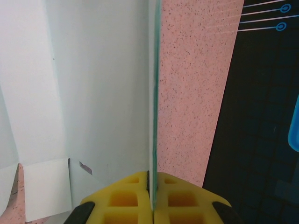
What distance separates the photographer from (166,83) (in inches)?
10.84

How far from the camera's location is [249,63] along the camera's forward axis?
410 millimetres

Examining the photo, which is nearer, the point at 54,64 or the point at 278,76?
the point at 54,64

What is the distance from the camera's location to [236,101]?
424 mm

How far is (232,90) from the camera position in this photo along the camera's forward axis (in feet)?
1.409

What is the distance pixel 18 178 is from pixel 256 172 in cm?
41.9

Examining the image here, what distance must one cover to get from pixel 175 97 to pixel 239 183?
0.266 metres

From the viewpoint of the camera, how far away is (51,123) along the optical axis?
0.553 feet

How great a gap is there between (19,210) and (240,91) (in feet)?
1.435

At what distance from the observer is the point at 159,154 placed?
29.9 centimetres

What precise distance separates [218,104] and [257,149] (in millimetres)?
128

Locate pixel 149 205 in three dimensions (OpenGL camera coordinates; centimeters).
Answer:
(0.0, -3.0, -6.1)

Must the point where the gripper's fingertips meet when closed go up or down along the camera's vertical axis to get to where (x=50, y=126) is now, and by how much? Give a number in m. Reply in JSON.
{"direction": "up", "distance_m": 0.023}

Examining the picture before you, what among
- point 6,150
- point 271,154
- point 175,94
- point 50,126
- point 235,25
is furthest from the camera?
point 235,25

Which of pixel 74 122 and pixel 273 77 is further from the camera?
pixel 273 77

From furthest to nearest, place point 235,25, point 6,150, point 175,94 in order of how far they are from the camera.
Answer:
point 235,25 → point 175,94 → point 6,150

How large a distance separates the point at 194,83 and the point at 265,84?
17.6cm

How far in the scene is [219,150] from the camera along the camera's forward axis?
440mm

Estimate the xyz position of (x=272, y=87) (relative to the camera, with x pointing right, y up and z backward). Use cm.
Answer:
(25.7, 5.5, -38.0)

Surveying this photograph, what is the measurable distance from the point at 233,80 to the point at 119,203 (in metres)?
0.431

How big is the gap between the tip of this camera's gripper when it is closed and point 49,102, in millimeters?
124

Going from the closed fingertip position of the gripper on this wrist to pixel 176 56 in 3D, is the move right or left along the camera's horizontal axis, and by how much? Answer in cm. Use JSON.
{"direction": "right", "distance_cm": 3.8}

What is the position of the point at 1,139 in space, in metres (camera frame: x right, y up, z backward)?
(-0.117, -0.020, -0.143)

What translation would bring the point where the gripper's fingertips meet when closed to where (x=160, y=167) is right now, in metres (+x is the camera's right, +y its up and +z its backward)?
(0.016, -0.056, -0.215)

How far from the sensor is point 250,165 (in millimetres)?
396

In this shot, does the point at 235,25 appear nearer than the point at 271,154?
No

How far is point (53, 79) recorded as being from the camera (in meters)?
0.162
